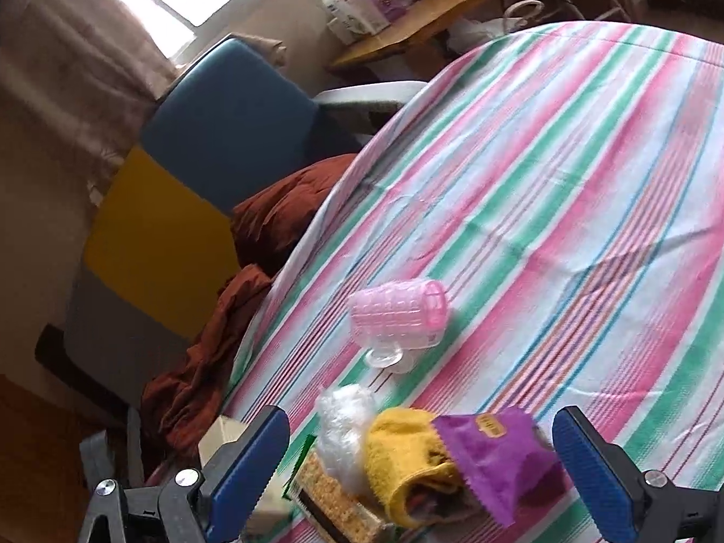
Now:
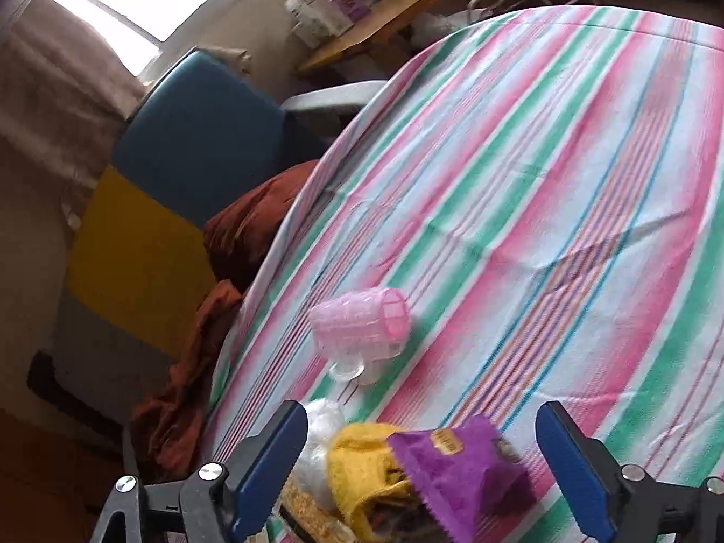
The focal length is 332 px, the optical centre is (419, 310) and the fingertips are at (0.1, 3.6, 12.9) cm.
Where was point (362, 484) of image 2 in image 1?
[405, 464]
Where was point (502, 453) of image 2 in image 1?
[540, 440]
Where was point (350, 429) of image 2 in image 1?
[389, 412]
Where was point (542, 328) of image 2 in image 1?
[577, 327]
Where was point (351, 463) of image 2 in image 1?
[393, 444]
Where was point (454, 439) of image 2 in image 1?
[497, 424]
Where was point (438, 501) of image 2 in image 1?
[481, 482]
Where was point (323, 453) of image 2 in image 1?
[356, 437]
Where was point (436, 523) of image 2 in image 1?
[478, 505]
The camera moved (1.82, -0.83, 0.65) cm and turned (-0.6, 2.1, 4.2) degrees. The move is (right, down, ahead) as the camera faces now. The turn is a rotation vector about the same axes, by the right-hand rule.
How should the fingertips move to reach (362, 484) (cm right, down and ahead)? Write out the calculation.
In image 1: (405, 464)
Lens distortion: too large to triangulate
Depth ≈ 12.1 cm
Right of the camera ≈ -2.3 cm
Down from the camera ≈ 7.1 cm
From the fingertips = (right, down, depth) − fingertips = (-2.3, 7.1, 12.1) − (0.1, 3.6, 12.9) = (-2.4, 3.5, -0.8) cm
Between the fingers? no
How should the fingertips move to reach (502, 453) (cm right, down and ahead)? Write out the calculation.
In image 1: (540, 440)
Lens distortion: too large to triangulate
Depth ≈ 12.9 cm
Right of the camera ≈ 3.5 cm
Down from the camera ≈ 6.1 cm
From the fingertips = (right, down, depth) − fingertips = (3.5, 6.1, 12.9) − (0.1, 3.6, 12.9) = (3.4, 2.5, 0.0) cm
Between the fingers? no
